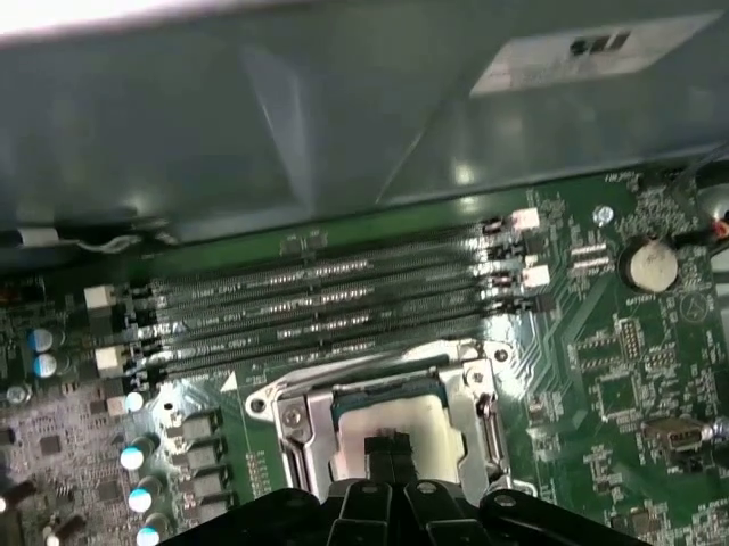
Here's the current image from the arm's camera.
Pixel 549,233 lies at roughly 17.8 cm from the camera.
The estimated depth of the cpu @ 393,418 from the camera is 16.4 cm.
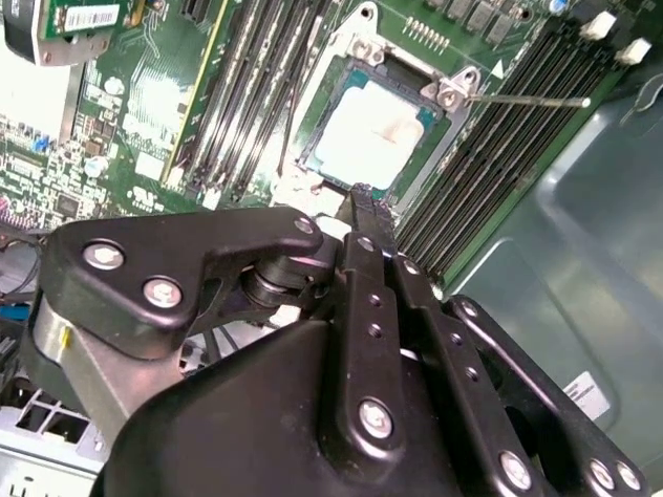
The cpu @ 373,126 lies at roughly 19.9 cm from the camera.
The estimated depth of the thin lever @ 530,101 from the camera is 15.1 cm.
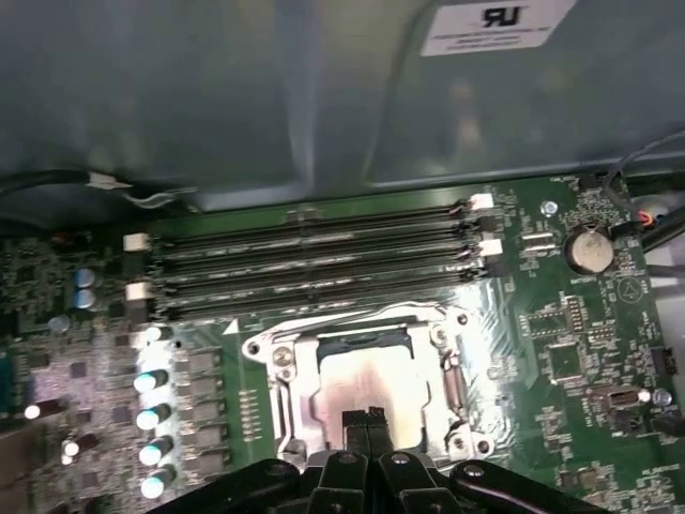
Pixel 263,297 lies at roughly 18.8 cm from the camera.
The estimated depth of the case wall @ 215,96 from the camera is 10.9 cm.
